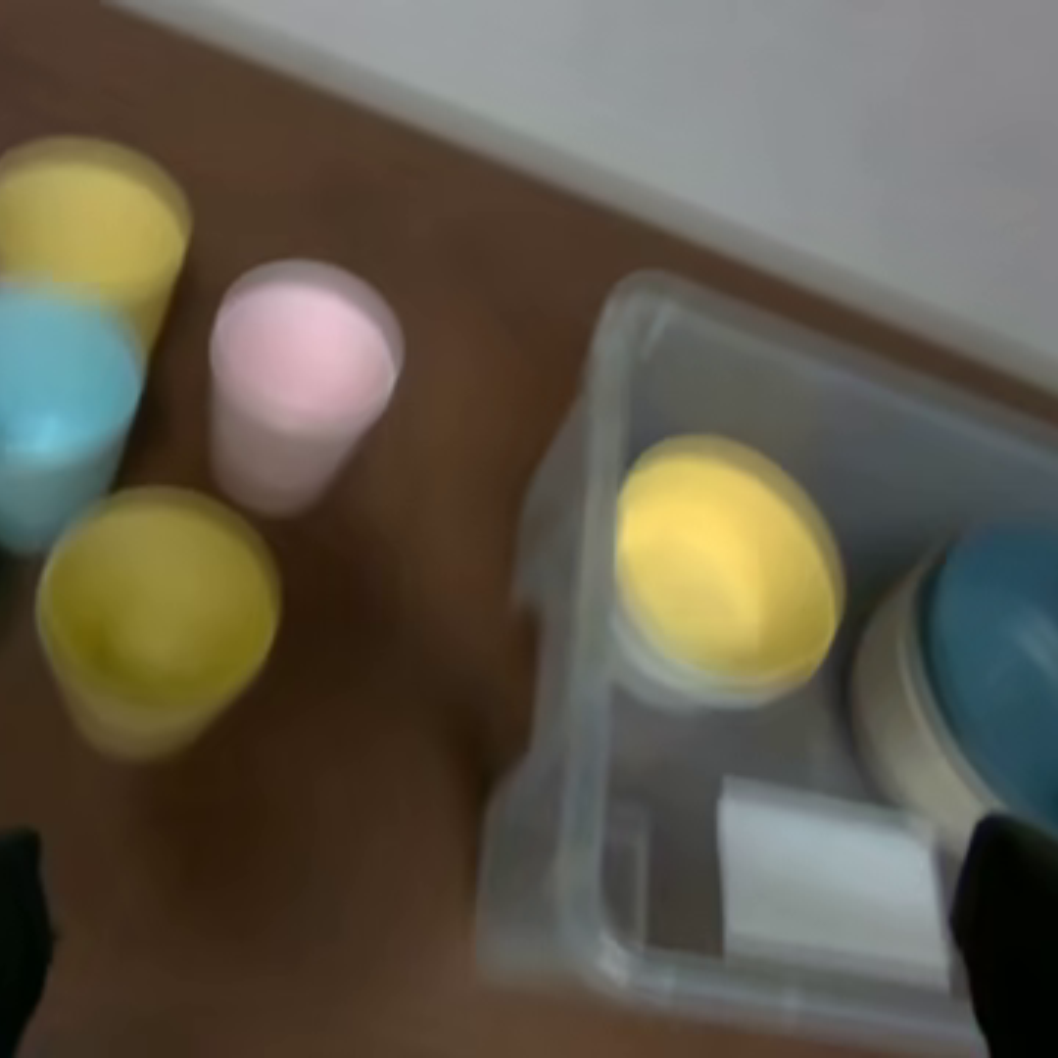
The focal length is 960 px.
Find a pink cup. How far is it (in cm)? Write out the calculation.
Pixel: (310, 339)
Edge pixels: (213, 387), (392, 387)
Apparent size = 392 - 213 = 179 px
Real size ≈ 7.3 cm
Depth = focal length * real size / apparent size = 960 * 7.3 / 179 = 39.2 cm
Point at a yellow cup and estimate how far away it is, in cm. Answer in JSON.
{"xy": [160, 586], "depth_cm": 36.2}
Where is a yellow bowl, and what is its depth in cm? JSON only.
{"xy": [727, 568], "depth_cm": 49.4}
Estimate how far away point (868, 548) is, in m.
0.542
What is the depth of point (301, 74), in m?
0.602
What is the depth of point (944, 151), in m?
0.588
